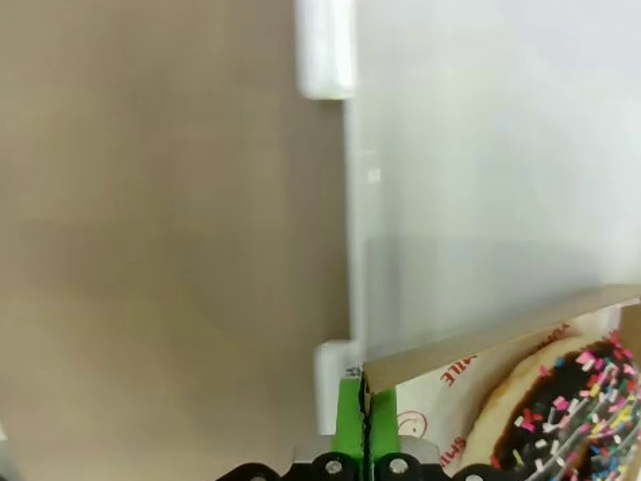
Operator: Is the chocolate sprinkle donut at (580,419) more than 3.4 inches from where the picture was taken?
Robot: Yes
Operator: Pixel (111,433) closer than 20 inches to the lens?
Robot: Yes
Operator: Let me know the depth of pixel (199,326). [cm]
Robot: Depth: 23.1 centimetres.
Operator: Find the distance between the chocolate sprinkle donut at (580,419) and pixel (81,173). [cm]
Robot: I'd say 23.9 centimetres.
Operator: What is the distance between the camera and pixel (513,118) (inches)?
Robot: Around 7.1 inches.
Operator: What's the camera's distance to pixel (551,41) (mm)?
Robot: Roughly 169 millimetres.
